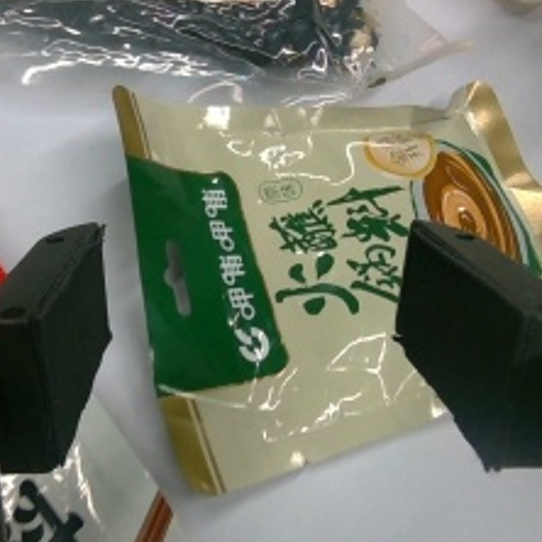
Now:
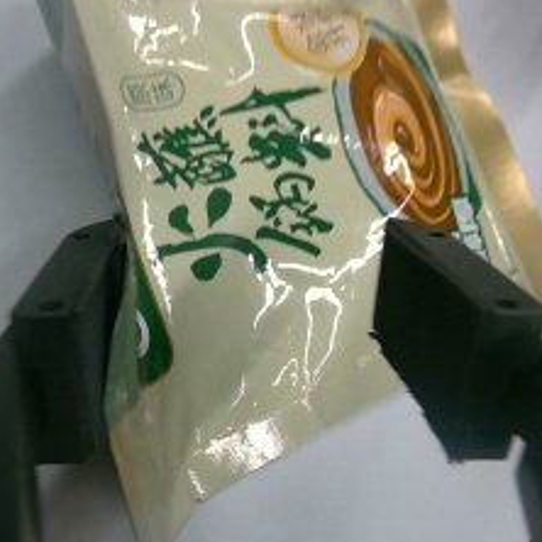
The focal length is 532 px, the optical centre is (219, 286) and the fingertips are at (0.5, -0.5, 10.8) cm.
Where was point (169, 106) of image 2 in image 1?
[292, 199]
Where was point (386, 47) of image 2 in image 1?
[453, 158]
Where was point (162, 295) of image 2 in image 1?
[281, 321]
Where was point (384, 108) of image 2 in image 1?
[450, 201]
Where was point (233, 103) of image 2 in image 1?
[335, 198]
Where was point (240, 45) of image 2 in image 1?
[344, 160]
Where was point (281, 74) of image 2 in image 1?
[372, 178]
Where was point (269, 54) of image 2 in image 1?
[363, 166]
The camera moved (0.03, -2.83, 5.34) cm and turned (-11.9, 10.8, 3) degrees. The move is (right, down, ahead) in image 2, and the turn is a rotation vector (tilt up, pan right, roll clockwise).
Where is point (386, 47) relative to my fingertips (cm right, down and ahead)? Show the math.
Same point in image 1: (453, 158)
Lens distortion: small
With the camera's turn undone = (453, 158) rotated by (11.9, -10.8, -3) degrees = (344, 35)
Shift in x = 344 - 386 = -42 px
Pixels from centre = 344 - 219 = 125 px
Depth = (focal length × move right - pixels from centre × move ahead) / shift = (532 × 0.03 - 125 × 5.34) / (-42) = (15.96 - 667.5) / (-42) = -651.54 / (-42) = 15.5 cm
Right of the camera = (x - centre x) × depth / focal length = (386 - 219) × 15.5 / 532 = 4.9 cm
Down from the camera = (y - centre y) × depth / focal length = (47 - 286) × 15.5 / 532 = -7.0 cm
Offset = (right, down, depth) - fingertips = (4.9, -7.0, 15.5) - (0.5, -0.5, 10.8) = (4.4, -6.5, 4.7) cm
Would the fingertips close on that exact spot? no
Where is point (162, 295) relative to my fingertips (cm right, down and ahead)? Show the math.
Same point in image 1: (281, 321)
Lens distortion: small
With the camera's turn undone = (281, 321) rotated by (11.9, -10.8, -3) degrees = (179, 209)
Shift in y = 209 - 295 = -86 px
Pixels from centre = 209 - 286 = -77 px
Depth = (focal length × move down - pixels from centre × move ahead) / shift = (532 × (-2.83) - (-77) × 5.34) / (-86) = (-1505.56 - (-411.18)) / (-86) = -1094.38 / (-86) = 12.7 cm
Right of the camera = (x - centre x) × depth / focal length = (162 - 219) × 12.7 / 532 = -1.4 cm
Down from the camera = (y - centre y) × depth / focal length = (295 - 286) × 12.7 / 532 = 0.2 cm
Offset = (right, down, depth) - fingertips = (-1.4, 0.2, 12.7) - (0.5, -0.5, 10.8) = (-1.9, 0.7, 1.9) cm
Would the fingertips close on that exact spot? no
